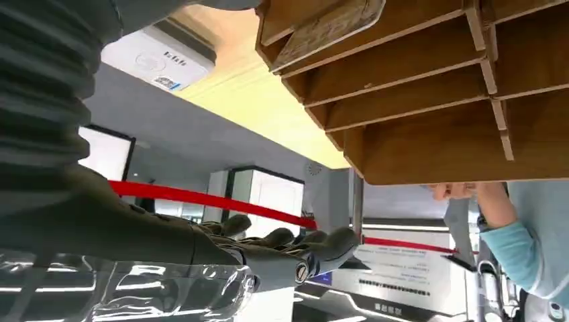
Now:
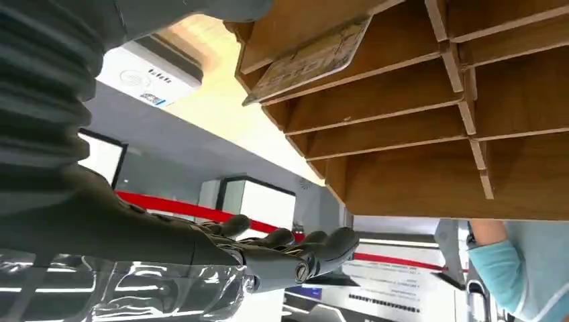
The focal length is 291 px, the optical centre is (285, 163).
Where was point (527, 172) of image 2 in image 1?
[548, 132]
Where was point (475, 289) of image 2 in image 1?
[487, 269]
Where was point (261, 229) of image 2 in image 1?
[271, 215]
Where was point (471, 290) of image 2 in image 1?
[482, 271]
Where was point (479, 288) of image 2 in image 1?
[491, 269]
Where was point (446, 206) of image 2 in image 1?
[466, 171]
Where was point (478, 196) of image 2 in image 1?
[498, 159]
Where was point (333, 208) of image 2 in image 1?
[342, 193]
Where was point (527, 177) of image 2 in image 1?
[548, 137]
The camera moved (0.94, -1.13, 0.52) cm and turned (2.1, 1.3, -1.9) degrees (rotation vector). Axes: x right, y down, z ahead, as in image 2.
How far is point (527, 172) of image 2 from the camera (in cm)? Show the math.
Same point in image 1: (548, 132)
Lens distortion: small
With the camera's turn undone = (548, 132) rotated by (-2.1, -1.3, 1.9) degrees = (536, 152)
Parallax in y = 152 - 172 = -20 px
Pixels from centre = 152 - 163 = -11 px
Depth = (focal length × move down - pixels from centre × move ahead) / parallax = (291 × (-1.13) - (-11) × 0.52) / (-20) = (-328.83 - (-5.72)) / (-20) = -323.11 / (-20) = 16.2 cm
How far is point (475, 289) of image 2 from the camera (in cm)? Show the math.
Same point in image 1: (487, 269)
Lens distortion: small
With the camera's turn undone = (487, 269) rotated by (-2.1, -1.3, 1.9) degrees = (476, 286)
Parallax in y = 286 - 289 = -3 px, too small to triangulate
Depth ≈ 190.1 cm
